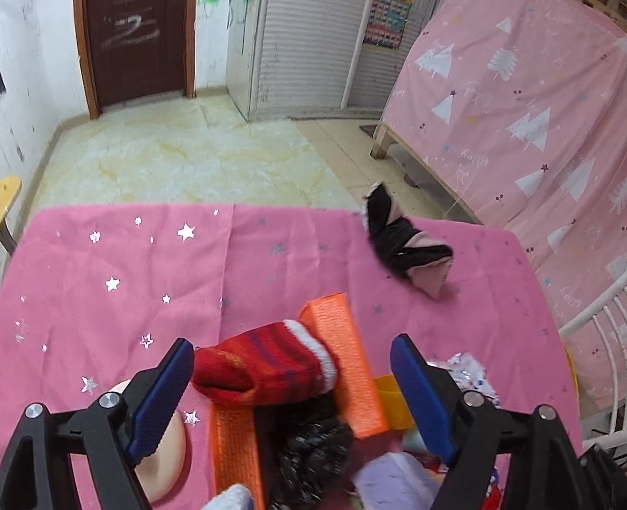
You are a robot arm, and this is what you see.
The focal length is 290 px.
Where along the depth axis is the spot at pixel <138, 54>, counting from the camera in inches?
58.4 in.
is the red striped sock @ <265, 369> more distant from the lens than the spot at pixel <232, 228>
No.
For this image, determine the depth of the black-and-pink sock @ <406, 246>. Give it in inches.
8.8 in.
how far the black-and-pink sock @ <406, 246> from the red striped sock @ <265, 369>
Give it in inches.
6.0 in.
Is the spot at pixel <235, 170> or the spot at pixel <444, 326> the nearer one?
The spot at pixel <444, 326>.
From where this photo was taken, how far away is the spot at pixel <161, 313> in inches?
7.0 in.
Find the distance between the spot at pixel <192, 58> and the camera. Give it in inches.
67.5 in.
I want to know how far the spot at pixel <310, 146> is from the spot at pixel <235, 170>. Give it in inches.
21.0 in.
